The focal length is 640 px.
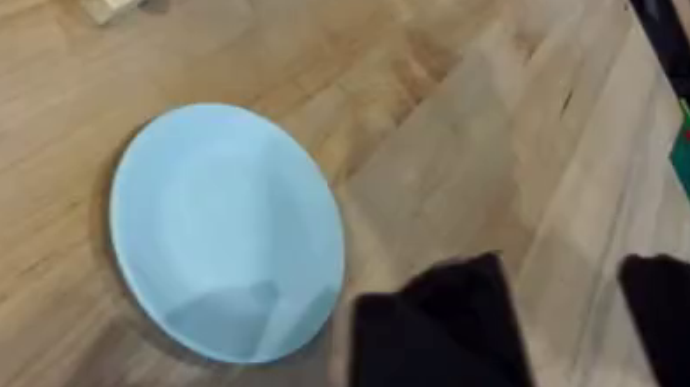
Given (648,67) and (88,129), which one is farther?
(648,67)

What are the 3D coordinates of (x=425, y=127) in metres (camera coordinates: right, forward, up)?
(0.052, 0.413, 0.043)

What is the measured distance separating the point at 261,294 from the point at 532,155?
301 millimetres

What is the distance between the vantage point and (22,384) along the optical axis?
0.216 m

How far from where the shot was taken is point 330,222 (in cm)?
31.8

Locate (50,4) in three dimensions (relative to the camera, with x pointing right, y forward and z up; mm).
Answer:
(-113, 265, 73)

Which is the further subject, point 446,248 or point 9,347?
point 446,248

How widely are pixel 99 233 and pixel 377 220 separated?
0.152 metres

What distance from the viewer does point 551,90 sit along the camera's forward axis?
1.869 feet

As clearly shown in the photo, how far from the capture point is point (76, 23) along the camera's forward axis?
0.270m

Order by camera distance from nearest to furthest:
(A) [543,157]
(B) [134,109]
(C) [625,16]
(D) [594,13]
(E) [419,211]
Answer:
(B) [134,109]
(E) [419,211]
(A) [543,157]
(D) [594,13]
(C) [625,16]

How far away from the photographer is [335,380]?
301mm

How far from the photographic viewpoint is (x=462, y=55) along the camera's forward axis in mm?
473

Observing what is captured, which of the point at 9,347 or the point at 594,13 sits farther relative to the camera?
the point at 594,13

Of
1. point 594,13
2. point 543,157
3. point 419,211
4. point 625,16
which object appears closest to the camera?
point 419,211

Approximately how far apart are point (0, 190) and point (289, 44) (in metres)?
0.167

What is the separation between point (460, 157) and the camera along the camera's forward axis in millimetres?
431

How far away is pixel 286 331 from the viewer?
28.2 centimetres

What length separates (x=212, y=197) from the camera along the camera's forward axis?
281 mm

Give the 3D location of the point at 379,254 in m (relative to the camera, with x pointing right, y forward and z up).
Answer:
(0.019, 0.347, -0.033)

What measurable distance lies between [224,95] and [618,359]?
0.392 metres

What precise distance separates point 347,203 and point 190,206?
95mm
